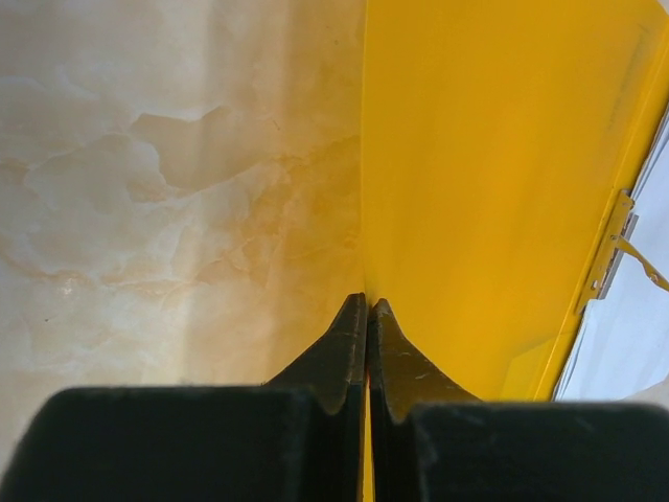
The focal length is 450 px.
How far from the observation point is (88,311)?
167 mm

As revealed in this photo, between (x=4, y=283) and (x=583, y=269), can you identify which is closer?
(x=4, y=283)

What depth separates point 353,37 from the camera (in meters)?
0.172

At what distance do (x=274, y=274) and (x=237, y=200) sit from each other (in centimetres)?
3.8

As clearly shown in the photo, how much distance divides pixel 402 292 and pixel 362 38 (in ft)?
0.404

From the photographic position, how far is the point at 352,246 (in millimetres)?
211

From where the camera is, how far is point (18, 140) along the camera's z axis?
138mm

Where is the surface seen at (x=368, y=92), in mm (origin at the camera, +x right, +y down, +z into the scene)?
(14, -65, 183)

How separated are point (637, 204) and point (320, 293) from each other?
25.4 cm

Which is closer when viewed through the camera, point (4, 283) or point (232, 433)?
point (232, 433)

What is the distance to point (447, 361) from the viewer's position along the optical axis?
275 mm

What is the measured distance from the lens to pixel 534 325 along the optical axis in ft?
1.009

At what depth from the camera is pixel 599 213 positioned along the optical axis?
0.969 feet

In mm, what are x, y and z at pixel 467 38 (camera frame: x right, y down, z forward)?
(59, -93, 193)

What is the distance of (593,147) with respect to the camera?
0.869 ft

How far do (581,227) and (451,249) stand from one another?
0.380 ft

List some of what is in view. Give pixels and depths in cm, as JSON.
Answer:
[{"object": "orange sheet", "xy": [480, 157], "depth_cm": 22.4}]
